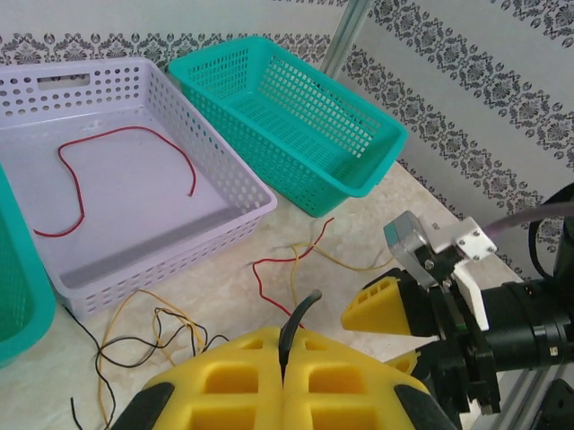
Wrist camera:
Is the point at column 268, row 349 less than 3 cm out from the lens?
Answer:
No
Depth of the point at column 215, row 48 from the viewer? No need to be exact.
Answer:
About 59 cm
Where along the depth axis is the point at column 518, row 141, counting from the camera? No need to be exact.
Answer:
About 64 cm
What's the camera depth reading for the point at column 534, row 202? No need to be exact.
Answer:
About 65 cm
